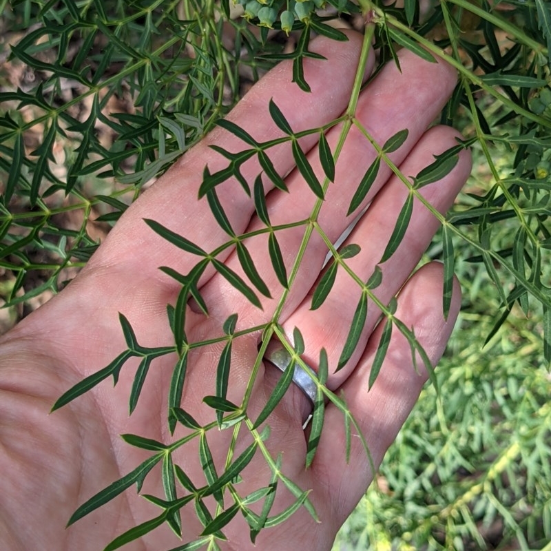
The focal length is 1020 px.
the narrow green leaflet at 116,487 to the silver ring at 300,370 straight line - 8.0 centimeters
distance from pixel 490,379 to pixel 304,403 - 9.9 centimeters
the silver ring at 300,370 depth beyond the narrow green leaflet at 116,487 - 6.6 centimeters
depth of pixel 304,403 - 28.4 centimeters
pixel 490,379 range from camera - 35.7 centimeters
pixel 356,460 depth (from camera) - 28.0 centimeters
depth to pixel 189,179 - 26.7 centimeters
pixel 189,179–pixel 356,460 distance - 8.9 centimeters
